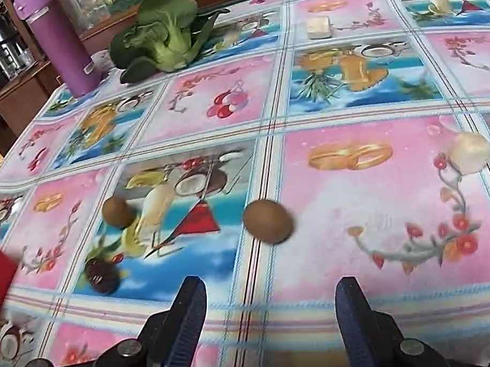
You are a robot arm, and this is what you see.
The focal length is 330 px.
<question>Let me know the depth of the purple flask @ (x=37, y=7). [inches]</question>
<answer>Approximately 13.7 in</answer>
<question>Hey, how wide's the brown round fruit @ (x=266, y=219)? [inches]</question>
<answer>Approximately 1.1 in</answer>
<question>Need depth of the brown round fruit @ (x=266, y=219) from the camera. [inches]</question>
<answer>Approximately 6.7 in</answer>
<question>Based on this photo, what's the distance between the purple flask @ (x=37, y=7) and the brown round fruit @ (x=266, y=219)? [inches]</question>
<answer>Approximately 19.7 in</answer>
